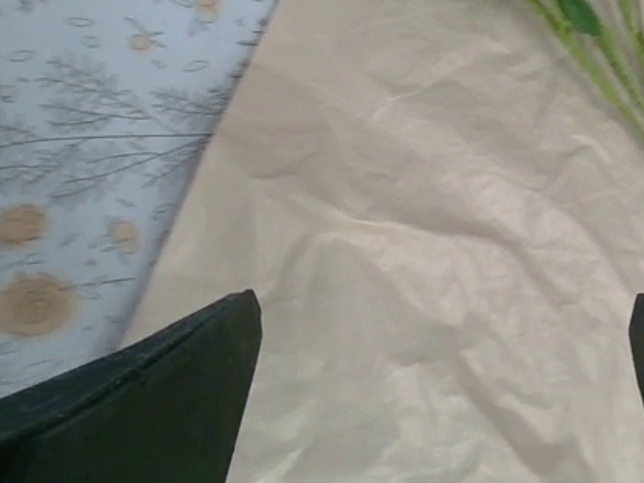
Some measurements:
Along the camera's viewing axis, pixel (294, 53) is 37 cm out.
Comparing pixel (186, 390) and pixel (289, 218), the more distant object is pixel (289, 218).
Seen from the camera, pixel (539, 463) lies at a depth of 34 cm.
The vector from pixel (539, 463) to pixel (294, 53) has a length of 26 cm.
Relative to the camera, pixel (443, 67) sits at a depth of 38 cm.
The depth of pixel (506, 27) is 39 cm.
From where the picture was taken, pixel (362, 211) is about 36 cm away.
